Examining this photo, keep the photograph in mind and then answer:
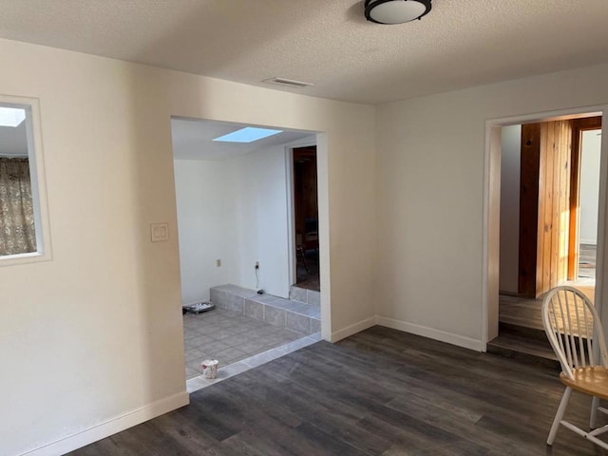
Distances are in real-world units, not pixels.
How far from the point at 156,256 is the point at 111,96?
103 cm

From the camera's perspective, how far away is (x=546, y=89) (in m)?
3.11

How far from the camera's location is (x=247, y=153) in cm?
602

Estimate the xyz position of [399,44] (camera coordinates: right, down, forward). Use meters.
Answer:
(0.54, -1.04, 2.29)

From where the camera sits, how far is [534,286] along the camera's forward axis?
4551mm

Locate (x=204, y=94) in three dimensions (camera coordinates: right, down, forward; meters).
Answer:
(-0.70, -0.95, 2.86)

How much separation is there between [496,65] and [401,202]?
1.61 m

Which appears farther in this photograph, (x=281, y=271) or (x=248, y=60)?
(x=281, y=271)

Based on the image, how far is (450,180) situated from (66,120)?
3.06m

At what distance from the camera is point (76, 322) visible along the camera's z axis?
7.79ft

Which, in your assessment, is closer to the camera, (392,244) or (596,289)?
(596,289)

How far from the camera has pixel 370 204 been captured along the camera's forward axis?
4285 mm

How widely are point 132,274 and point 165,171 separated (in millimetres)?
706

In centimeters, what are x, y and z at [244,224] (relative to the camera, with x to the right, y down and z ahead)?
(-92, -5, 625)

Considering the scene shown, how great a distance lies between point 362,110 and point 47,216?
9.76 ft

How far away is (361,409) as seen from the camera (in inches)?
108

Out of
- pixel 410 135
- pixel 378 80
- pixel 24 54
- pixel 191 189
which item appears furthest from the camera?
pixel 191 189

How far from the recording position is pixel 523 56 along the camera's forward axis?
103 inches

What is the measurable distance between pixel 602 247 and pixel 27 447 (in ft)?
12.9

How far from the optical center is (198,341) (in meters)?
4.84

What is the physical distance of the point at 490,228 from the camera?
3.52 metres

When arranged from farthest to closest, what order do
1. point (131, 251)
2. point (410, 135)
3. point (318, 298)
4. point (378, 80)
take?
point (318, 298), point (410, 135), point (378, 80), point (131, 251)
